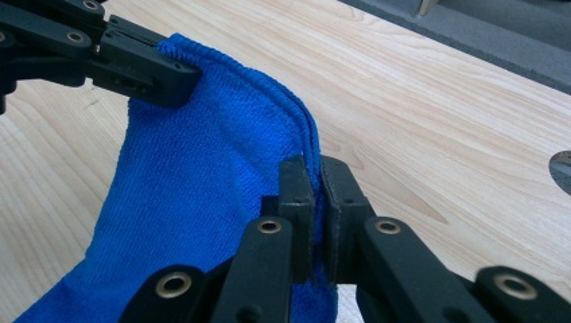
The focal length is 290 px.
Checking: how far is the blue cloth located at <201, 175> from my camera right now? ~0.140 m.
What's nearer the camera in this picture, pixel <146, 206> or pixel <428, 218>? Pixel <146, 206>.
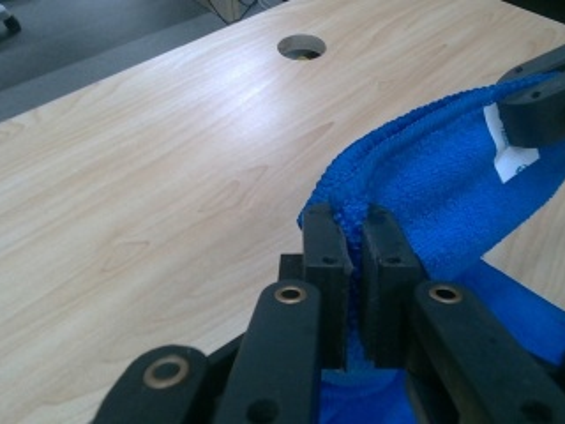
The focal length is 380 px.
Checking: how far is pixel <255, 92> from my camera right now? ~0.344 m.
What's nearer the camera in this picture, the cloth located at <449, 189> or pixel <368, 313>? Pixel <368, 313>.
